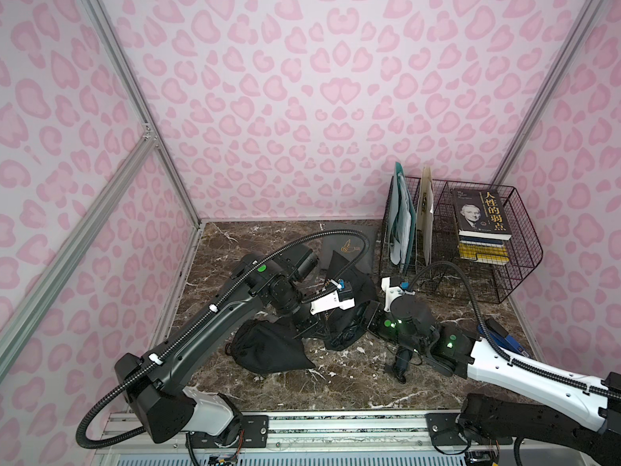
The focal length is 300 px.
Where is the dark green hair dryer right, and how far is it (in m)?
(398, 368), 0.832 m
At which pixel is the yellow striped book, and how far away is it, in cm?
(494, 249), 95.3 cm
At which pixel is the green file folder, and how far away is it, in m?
(403, 240), 0.919 m
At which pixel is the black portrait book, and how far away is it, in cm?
(480, 212), 94.0 cm
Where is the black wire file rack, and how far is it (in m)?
(457, 229), 0.894 m
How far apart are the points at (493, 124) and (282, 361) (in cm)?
98.7
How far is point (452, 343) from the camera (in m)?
0.55
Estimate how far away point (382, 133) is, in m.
0.99
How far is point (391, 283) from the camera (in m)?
0.71
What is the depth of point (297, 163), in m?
1.08
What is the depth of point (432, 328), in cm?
55.9
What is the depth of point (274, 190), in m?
1.17
